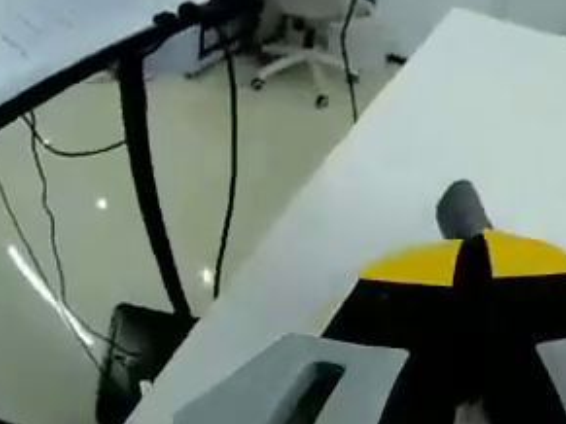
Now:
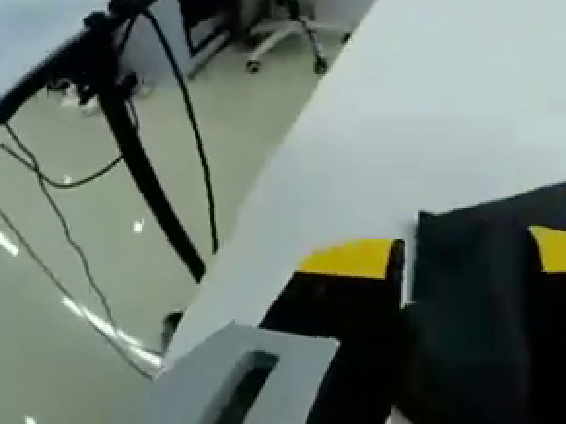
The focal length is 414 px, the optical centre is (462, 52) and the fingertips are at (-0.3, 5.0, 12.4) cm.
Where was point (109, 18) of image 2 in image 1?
[177, 21]
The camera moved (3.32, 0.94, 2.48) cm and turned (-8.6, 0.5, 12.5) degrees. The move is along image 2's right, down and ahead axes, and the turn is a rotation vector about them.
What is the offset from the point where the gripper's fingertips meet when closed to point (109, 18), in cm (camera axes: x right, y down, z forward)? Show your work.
Match in image 1: (177, 21)
Lens distortion: too large to triangulate
Depth by eye ~ 18.4 cm
Right of the camera ~ -21.7 cm
Down from the camera ~ -2.1 cm
Offset = (right, down, depth) - fingertips = (-21.7, -2.1, 18.4) - (-0.3, 5.0, 12.4) = (-21.4, -7.1, 6.0) cm
If I closed now, would that point be between the fingertips? no
